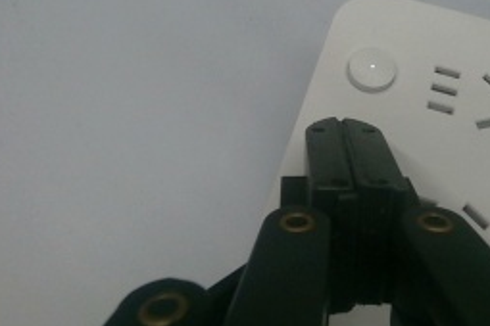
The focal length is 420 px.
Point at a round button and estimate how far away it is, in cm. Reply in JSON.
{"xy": [371, 69], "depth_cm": 12.7}
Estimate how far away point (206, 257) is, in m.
0.134
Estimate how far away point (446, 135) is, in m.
0.120
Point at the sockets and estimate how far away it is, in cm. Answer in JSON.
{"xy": [465, 96], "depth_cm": 12.5}
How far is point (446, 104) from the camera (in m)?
0.124
